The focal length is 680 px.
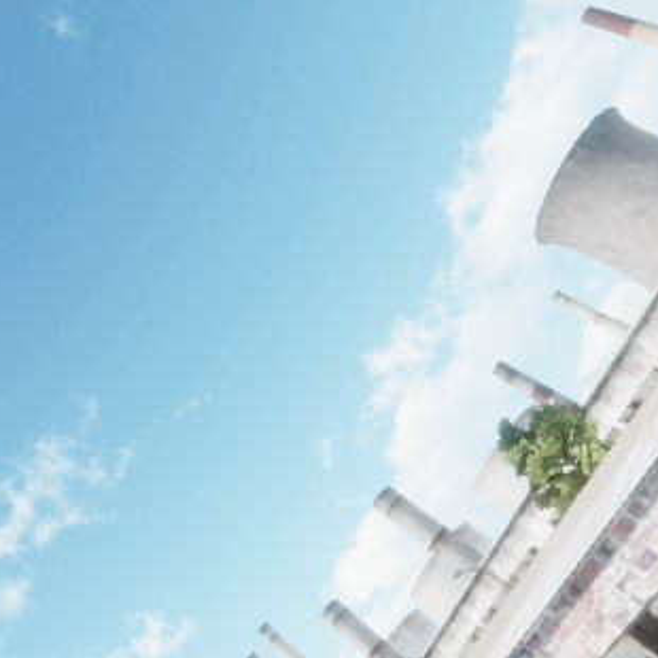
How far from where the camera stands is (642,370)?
39186 mm

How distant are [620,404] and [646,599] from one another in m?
35.6

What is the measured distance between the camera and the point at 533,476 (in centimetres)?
2458

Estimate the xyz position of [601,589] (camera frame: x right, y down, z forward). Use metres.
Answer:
(2.92, 2.86, 7.26)

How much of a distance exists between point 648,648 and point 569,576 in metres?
4.13

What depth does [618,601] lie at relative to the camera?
7180 millimetres

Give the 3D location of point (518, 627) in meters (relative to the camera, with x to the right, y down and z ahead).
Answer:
(2.45, 3.93, 8.60)

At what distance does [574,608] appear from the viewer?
24.5 ft

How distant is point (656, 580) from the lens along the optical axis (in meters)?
6.93

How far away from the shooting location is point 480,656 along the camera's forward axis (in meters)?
11.4

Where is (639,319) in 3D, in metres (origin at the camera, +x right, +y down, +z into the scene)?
(16.53, -0.07, 38.53)

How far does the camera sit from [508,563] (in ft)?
149

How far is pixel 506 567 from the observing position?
45544mm

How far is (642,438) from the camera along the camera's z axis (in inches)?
352
